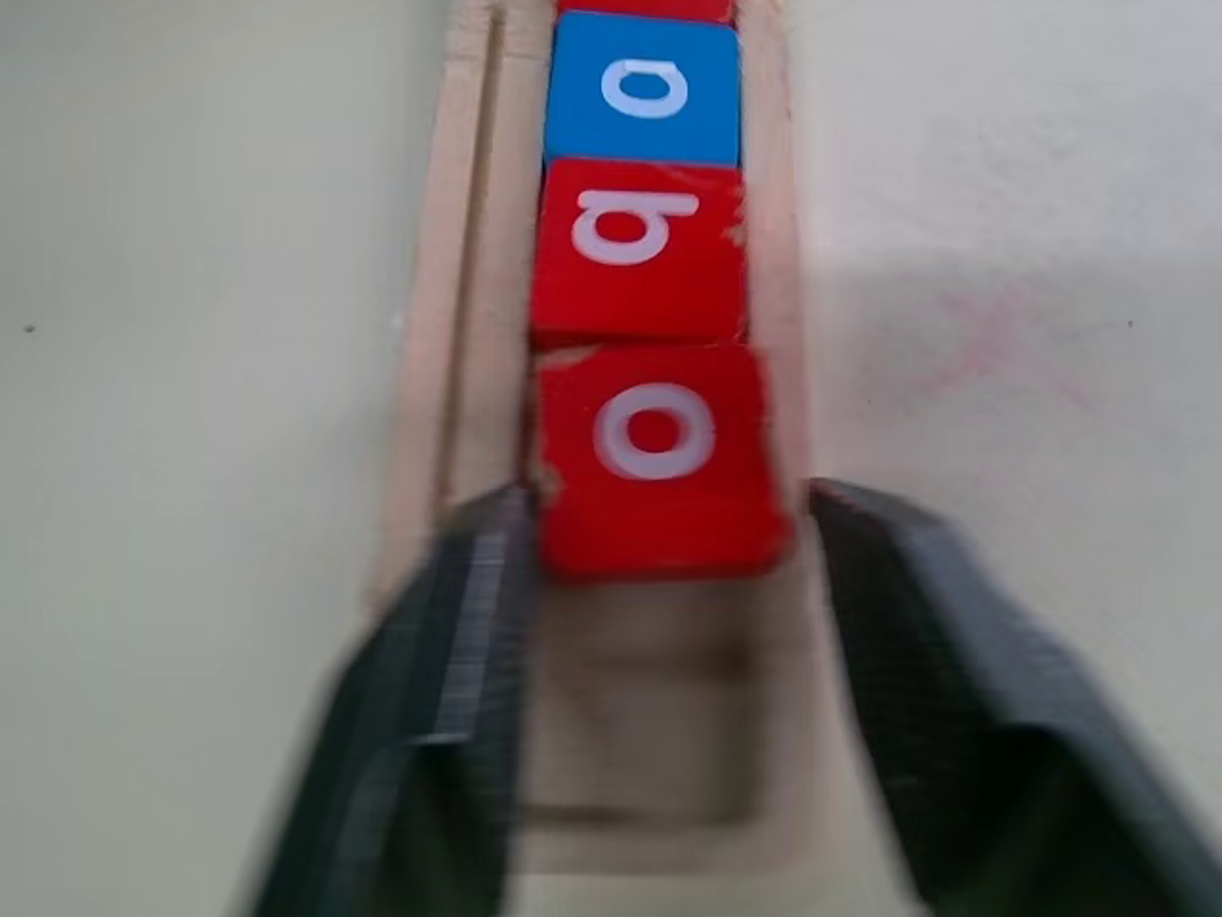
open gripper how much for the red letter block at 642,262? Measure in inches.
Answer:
1.2
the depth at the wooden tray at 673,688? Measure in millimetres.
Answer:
95
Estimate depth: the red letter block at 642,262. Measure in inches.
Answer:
4.3
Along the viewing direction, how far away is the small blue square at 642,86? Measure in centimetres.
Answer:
12.3
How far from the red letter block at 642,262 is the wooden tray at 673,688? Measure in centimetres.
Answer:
6.0
